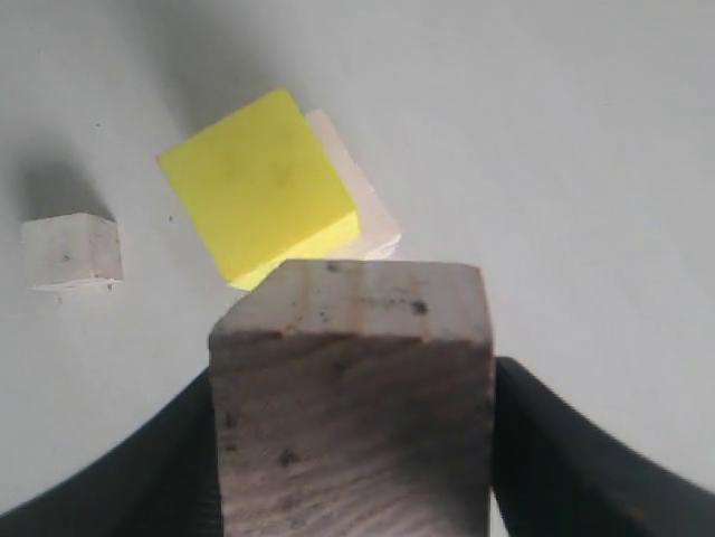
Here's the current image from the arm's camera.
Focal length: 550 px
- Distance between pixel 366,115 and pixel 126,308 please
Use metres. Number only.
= 0.201
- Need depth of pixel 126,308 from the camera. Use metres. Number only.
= 0.357
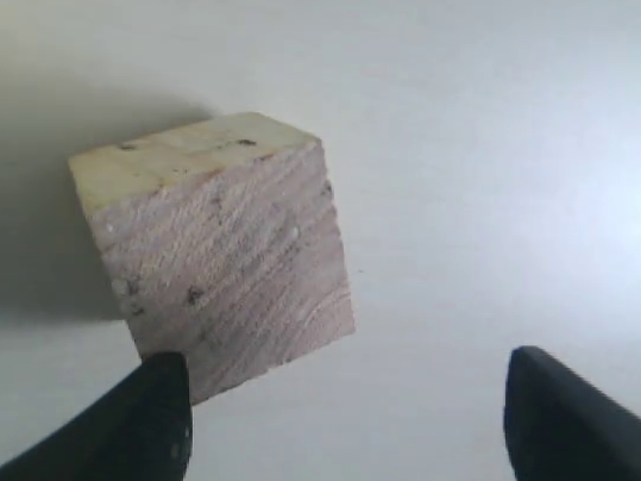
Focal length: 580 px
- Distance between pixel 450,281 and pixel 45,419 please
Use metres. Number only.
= 0.133
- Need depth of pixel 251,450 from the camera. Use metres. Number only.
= 0.190
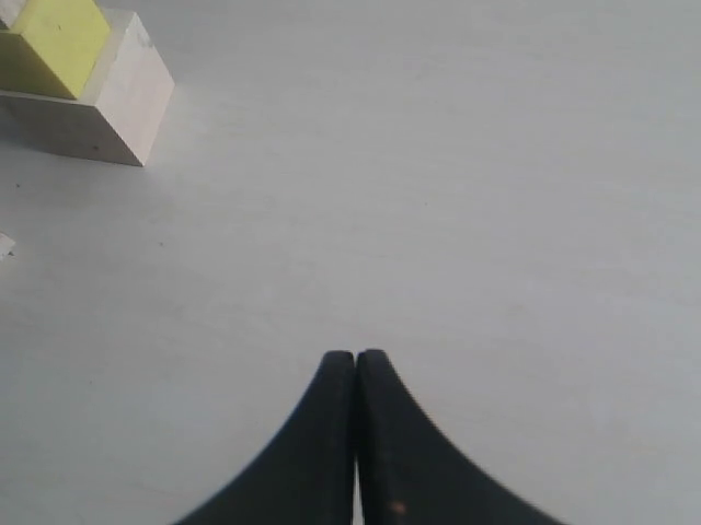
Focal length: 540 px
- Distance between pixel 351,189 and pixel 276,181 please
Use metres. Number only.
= 0.058
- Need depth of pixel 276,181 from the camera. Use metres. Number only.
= 0.414
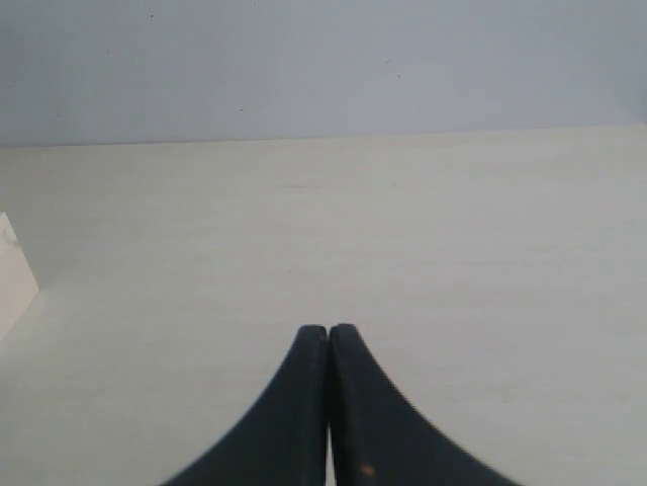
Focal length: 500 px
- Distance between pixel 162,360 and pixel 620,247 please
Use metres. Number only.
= 0.406
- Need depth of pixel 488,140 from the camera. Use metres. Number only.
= 0.668
